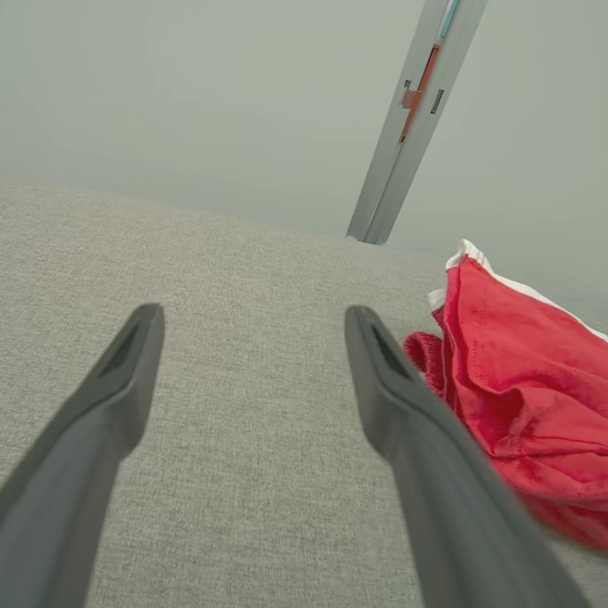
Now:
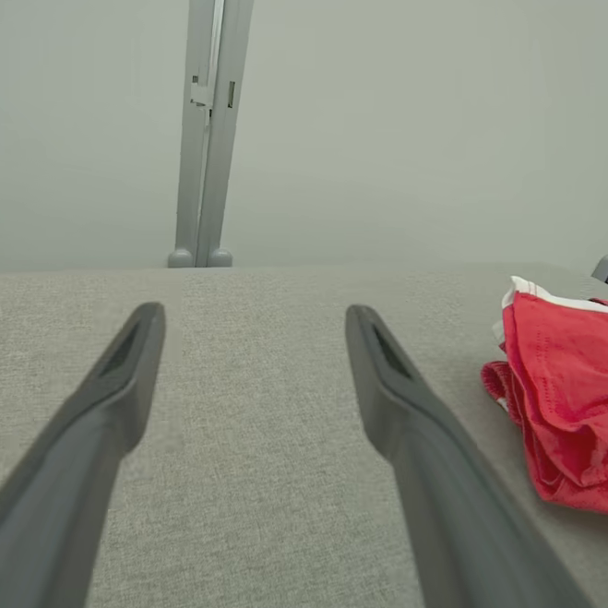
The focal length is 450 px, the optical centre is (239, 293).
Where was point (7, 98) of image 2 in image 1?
[242, 80]
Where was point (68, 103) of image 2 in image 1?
[290, 92]
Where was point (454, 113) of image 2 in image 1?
out of view
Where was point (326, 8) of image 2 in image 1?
[550, 35]
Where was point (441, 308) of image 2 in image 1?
out of view
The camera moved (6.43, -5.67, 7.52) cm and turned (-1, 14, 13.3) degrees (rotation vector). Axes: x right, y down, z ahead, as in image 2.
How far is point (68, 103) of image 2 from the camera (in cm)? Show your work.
Match in image 1: (290, 92)
Lens distortion: small
Without the rotation = (290, 92) rotated by (1, -14, -13.3) degrees = (131, 86)
Disparity in x = 131 − 68 = 63 px
Pixels from centre = 131 − 239 = -108 px
Depth = (focal length × move right − pixels from centre × move ahead) / disparity = (450 × 6.43 − (-108) × 7.52) / 63 = (2893.5 − (-812.16)) / 63 = 3705.66 / 63 = 58.8 cm
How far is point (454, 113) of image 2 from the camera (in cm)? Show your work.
Match in image 1: out of view, so can't triangulate
Estimated depth ≈ 74.0 cm
